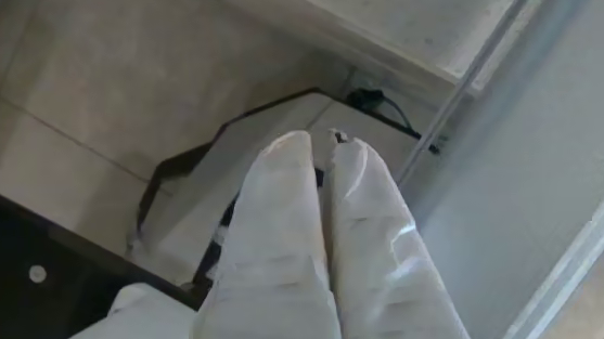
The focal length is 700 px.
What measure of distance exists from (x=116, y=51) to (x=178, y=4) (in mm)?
170

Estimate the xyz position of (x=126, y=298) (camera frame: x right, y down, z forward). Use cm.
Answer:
(-12.3, 9.0, 47.6)

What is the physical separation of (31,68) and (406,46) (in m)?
1.308

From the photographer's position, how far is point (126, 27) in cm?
147.0

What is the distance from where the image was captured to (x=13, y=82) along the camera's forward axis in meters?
1.532

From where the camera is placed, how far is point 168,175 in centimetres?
120.6

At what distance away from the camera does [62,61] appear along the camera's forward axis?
1.505m

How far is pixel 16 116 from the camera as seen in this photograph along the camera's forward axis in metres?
1.541

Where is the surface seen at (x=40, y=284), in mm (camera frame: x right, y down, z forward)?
(-190, 83, 490)

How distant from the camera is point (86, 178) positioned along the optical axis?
152.6cm

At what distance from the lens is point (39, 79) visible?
1.520 metres

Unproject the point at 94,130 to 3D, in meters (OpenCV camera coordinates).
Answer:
(-0.456, -0.084, 1.508)

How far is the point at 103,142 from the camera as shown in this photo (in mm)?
1508

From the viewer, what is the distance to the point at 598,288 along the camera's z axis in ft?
3.807
